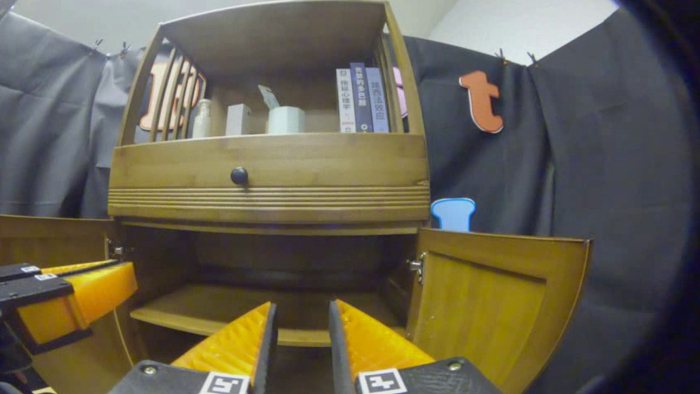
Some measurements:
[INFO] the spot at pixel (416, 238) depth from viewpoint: 395 millimetres
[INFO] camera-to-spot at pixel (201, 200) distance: 336 millimetres
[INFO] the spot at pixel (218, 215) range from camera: 336 millimetres
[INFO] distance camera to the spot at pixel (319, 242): 675 millimetres
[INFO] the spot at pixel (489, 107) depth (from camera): 854 millimetres
